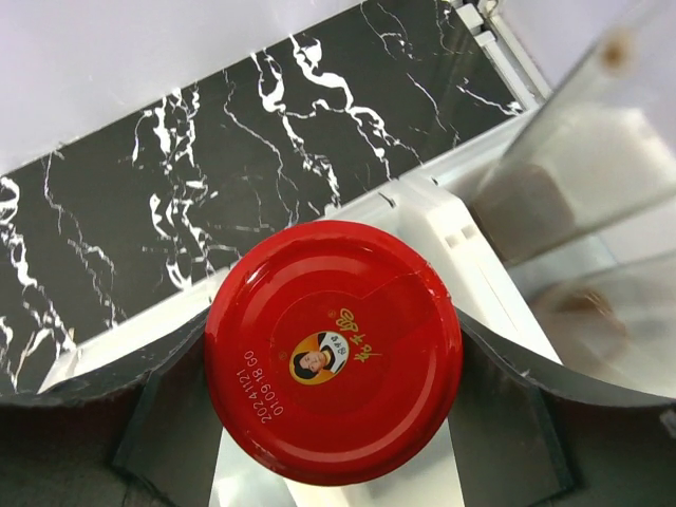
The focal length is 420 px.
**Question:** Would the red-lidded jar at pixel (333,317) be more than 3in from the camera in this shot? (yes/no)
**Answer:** yes

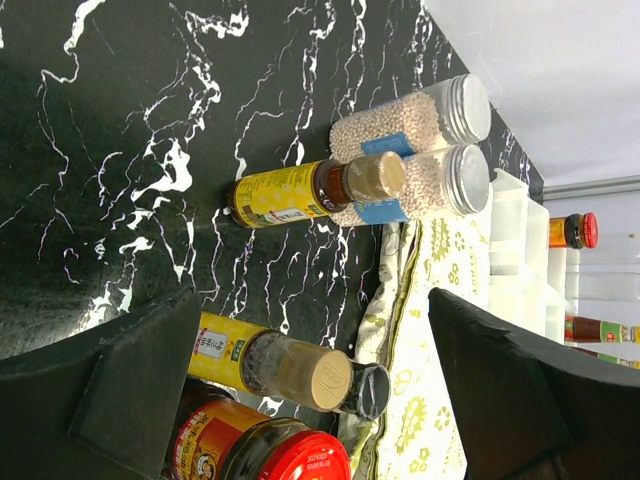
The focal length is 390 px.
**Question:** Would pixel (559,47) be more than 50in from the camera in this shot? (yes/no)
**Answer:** no

